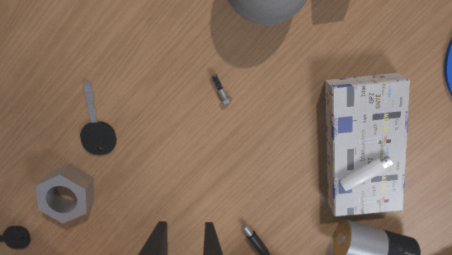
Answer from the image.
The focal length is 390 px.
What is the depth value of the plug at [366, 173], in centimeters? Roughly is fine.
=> 29cm
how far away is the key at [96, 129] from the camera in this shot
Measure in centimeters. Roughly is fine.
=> 31cm
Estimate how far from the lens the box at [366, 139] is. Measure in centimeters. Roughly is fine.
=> 29cm
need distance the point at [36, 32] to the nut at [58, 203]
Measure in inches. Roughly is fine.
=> 5in
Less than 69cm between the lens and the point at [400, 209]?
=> yes
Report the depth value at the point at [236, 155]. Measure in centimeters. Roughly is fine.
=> 32cm
